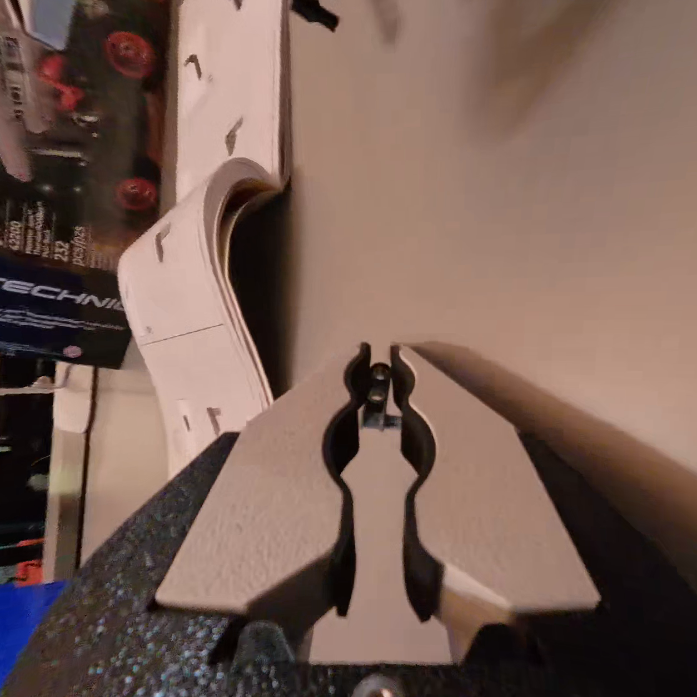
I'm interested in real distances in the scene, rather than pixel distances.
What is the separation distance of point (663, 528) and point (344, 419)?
74mm

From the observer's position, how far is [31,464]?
160.3 centimetres

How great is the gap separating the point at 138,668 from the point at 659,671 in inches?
2.59

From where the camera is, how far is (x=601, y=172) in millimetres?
111

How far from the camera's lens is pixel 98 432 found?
429mm

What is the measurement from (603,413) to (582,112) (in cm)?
7.7

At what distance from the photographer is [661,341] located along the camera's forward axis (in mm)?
95

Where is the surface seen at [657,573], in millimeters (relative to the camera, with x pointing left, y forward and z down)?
(-47, 61, 35)

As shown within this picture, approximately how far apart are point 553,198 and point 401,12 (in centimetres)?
10.5

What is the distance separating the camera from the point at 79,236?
0.321 m

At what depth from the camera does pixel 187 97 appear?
330 mm

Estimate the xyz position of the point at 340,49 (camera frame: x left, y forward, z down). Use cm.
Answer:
(0.2, 20.3, -12.2)

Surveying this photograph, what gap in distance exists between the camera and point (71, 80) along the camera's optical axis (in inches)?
12.91

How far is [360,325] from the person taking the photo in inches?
6.75

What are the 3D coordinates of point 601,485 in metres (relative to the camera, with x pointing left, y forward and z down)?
(-0.060, 0.099, 0.033)

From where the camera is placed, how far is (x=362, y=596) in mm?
151

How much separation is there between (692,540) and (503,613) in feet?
0.184
